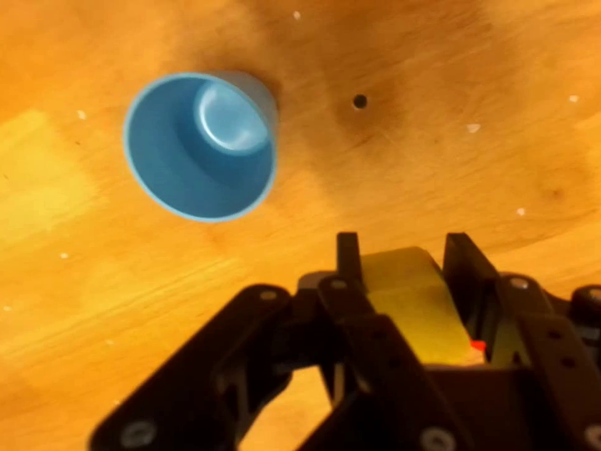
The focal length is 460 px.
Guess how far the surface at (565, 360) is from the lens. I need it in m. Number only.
0.088
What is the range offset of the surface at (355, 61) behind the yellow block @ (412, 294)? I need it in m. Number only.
0.139
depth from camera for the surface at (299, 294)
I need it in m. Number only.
0.130
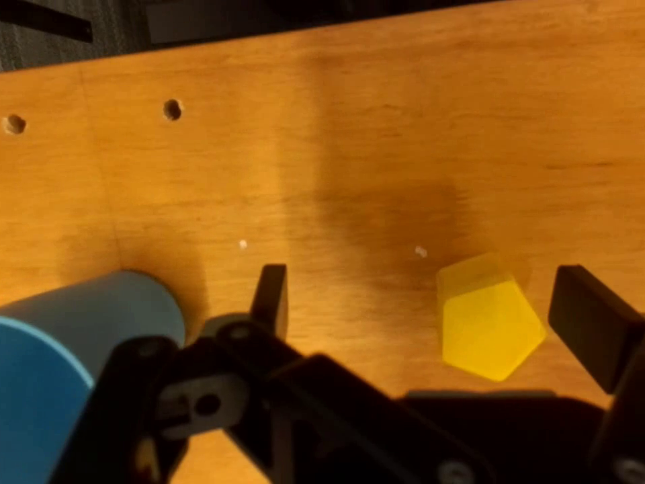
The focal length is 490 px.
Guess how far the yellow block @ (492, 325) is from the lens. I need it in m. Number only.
0.164
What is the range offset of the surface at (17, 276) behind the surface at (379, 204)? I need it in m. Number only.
0.040
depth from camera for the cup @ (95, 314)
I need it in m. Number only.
0.188
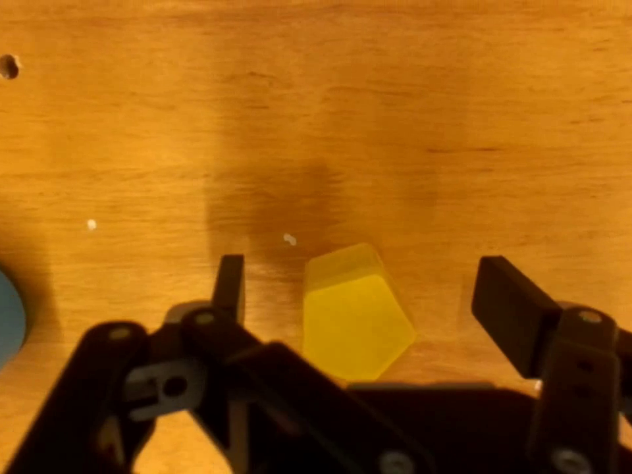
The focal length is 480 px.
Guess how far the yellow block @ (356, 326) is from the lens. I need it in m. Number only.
0.143
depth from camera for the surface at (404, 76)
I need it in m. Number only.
0.173
